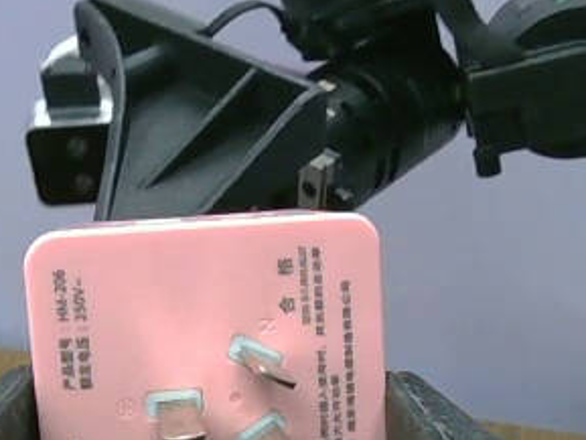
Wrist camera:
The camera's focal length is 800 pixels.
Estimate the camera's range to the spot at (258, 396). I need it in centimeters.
Somewhere near 13.4 cm.
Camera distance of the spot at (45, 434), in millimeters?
I'd say 126 mm.
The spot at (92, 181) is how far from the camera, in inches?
Close to 13.7 in.
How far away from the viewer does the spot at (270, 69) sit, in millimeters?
I'd estimate 233 mm.
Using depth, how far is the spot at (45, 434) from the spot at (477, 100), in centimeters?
Close to 22.5 cm.
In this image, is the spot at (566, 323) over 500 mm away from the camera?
Yes.
